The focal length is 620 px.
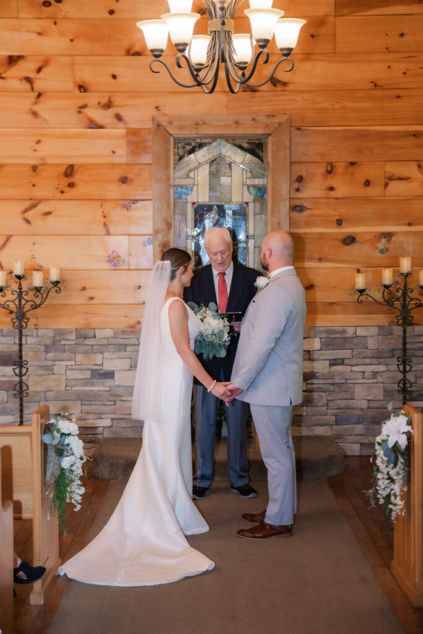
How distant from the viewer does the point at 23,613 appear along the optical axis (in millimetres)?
2766

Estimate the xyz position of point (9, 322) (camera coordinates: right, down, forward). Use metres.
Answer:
(-1.65, 0.05, 5.07)

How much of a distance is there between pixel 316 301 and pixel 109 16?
2810 millimetres

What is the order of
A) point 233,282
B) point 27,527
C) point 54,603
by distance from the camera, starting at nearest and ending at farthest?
point 54,603 < point 27,527 < point 233,282

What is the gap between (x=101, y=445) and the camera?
16.1 ft

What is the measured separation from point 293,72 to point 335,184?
95 cm

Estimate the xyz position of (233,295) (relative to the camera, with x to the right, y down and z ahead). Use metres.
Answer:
(0.15, -0.15, 4.38)

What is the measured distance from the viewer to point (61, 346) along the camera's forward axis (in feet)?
16.7

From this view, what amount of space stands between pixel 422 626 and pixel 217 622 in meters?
0.87

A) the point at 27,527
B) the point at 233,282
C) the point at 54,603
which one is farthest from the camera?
the point at 233,282

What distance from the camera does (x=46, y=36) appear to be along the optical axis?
4906 millimetres

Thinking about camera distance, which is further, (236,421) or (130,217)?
(130,217)

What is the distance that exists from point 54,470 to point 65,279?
2.39 meters

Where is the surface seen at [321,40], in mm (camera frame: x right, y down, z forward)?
(873, -2203, 4934)

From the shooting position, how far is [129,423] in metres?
5.14

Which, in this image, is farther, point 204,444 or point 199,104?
point 199,104

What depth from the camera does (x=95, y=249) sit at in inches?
199

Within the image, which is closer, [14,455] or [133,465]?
[14,455]

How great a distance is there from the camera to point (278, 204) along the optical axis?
4992mm

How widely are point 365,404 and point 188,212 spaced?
2179 mm

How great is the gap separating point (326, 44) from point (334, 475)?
3.38 m

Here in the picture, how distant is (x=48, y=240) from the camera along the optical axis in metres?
5.04

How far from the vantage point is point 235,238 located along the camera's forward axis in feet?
17.1
